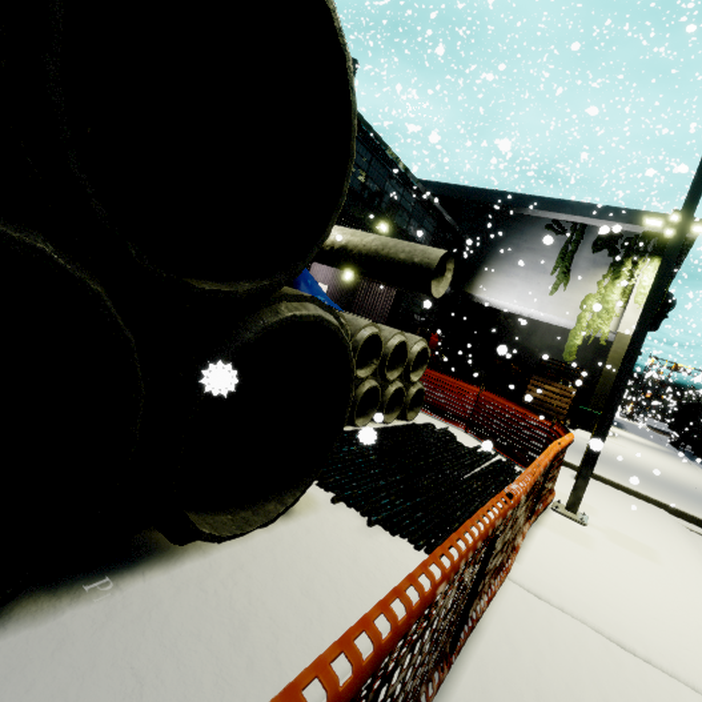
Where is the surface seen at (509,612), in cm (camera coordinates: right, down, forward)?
(122, 199, 322)

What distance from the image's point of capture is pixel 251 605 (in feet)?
8.88

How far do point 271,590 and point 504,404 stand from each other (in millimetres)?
7704

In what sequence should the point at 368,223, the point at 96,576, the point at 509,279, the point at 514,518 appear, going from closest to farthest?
the point at 96,576 < the point at 514,518 < the point at 368,223 < the point at 509,279

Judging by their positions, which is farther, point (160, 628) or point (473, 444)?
point (473, 444)

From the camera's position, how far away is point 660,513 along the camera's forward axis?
8.72 m

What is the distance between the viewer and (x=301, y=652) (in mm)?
2471

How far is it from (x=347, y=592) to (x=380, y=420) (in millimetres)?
2573

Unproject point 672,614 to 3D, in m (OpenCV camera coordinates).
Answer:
(3.39, 2.76, 4.35)

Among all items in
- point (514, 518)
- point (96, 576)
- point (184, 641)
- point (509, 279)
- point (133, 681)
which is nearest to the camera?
point (133, 681)

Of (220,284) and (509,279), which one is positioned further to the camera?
(509,279)

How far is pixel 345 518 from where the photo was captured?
4.17 metres

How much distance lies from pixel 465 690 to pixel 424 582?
1163mm

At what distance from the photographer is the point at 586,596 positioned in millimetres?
4180

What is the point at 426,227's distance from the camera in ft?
64.5

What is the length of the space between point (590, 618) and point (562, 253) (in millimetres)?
21995

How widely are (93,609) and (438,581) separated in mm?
1989

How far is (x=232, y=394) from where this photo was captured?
4818mm

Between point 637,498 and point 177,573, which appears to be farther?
point 637,498

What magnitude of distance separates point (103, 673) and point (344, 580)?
5.40 ft

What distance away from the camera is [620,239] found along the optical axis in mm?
20711

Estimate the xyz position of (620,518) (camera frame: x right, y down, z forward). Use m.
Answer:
(4.76, 2.94, 7.33)

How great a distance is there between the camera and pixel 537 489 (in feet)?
15.3
